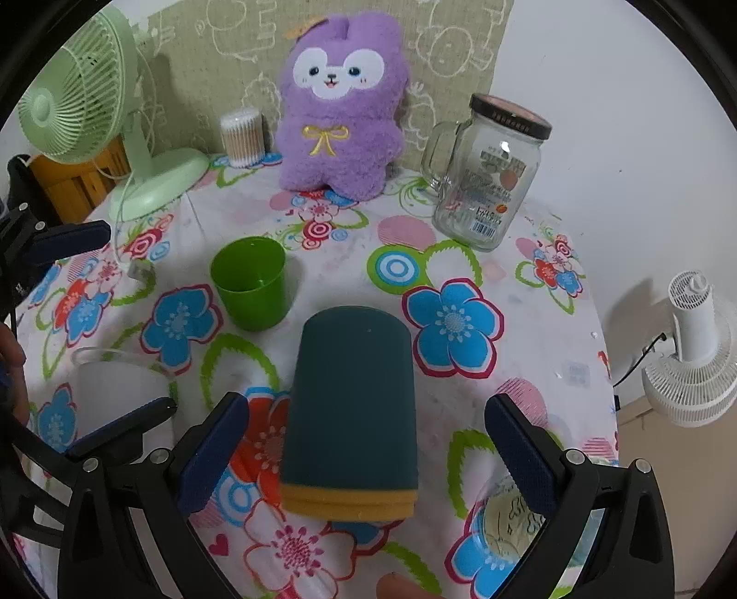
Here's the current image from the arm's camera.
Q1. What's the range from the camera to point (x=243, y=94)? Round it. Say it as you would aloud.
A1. twenty-seven centimetres

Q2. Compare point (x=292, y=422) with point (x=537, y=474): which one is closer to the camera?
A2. point (x=537, y=474)

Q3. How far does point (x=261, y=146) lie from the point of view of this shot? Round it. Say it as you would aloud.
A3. thirty-two centimetres

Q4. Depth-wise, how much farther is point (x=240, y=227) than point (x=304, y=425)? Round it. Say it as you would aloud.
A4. fourteen centimetres

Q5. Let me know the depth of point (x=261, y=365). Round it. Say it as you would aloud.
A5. eighteen centimetres

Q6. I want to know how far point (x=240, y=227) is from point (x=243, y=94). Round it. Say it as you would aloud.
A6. twenty-two centimetres

